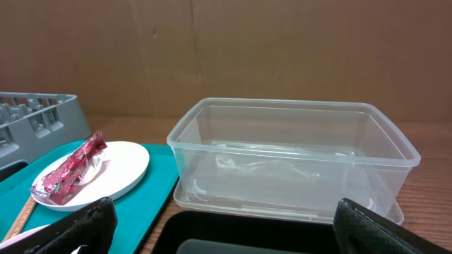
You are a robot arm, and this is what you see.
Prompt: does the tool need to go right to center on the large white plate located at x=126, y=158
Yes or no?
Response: no

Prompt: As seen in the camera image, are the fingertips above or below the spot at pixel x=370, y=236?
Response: above

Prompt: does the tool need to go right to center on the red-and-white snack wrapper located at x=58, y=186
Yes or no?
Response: no

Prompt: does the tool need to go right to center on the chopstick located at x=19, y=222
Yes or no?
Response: no

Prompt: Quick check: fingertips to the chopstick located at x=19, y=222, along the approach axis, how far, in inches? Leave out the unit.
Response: 6.3

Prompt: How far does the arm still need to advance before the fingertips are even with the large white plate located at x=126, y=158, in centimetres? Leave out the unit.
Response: 31.7

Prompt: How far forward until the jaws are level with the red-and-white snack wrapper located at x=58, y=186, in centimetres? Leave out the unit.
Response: 19.9

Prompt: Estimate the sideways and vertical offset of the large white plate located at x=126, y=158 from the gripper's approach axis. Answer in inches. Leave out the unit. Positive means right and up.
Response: [-7.8, -7.0]

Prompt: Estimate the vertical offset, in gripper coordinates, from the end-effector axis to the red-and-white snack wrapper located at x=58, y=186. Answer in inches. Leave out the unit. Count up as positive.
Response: -6.0

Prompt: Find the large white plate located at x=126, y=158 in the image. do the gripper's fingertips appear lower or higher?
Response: lower

